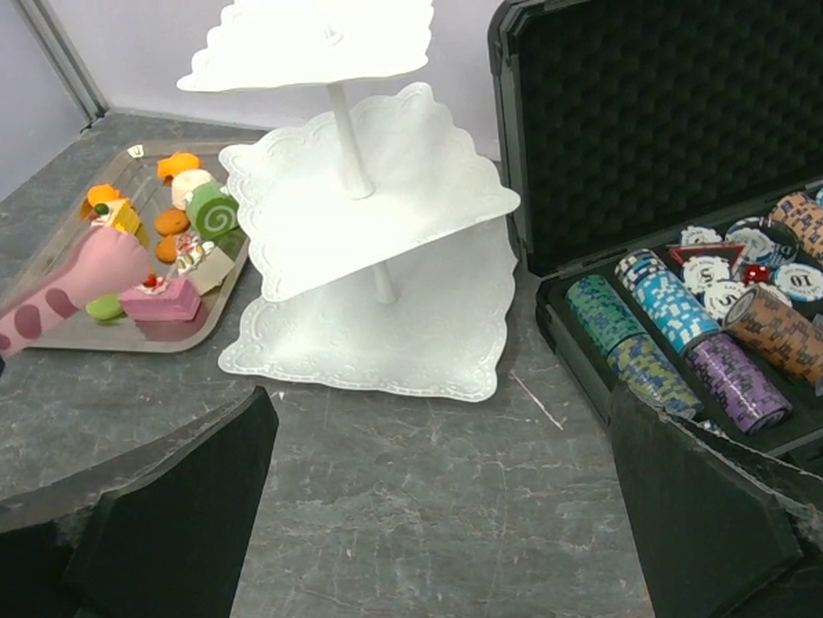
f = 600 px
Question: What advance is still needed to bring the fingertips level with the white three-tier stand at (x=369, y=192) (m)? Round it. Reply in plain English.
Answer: For the fingertips to be even with the white three-tier stand at (x=369, y=192), the arm must advance 0.30 metres.

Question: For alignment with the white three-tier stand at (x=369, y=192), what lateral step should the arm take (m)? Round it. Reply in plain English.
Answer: The horizontal offset in the image from the tool tip to the white three-tier stand at (x=369, y=192) is 0.06 metres to the left.

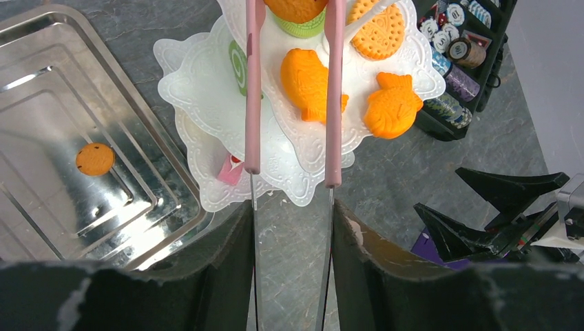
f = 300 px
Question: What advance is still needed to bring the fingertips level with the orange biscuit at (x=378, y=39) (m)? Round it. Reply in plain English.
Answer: For the fingertips to be even with the orange biscuit at (x=378, y=39), the arm must advance 0.13 metres.

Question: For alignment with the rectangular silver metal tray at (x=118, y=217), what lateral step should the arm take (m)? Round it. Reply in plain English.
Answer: The horizontal offset in the image from the tool tip to the rectangular silver metal tray at (x=118, y=217) is 0.23 metres to the left.

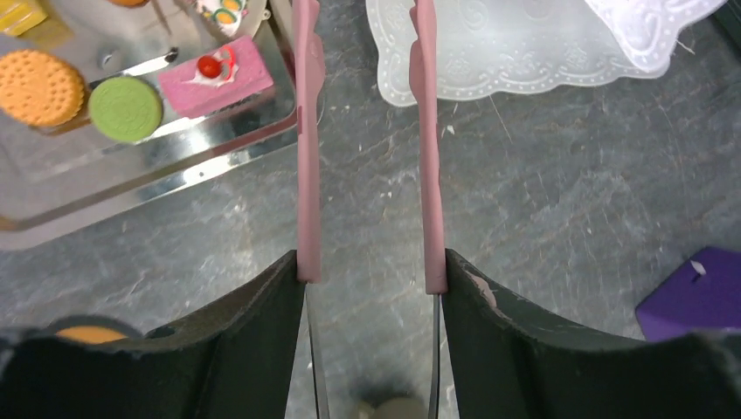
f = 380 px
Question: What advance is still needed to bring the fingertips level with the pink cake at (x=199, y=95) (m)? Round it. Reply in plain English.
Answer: For the fingertips to be even with the pink cake at (x=199, y=95), the arm must advance 0.13 metres.

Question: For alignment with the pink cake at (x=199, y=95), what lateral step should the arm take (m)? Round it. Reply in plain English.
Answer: The horizontal offset in the image from the tool tip to the pink cake at (x=199, y=95) is 0.11 metres to the left.

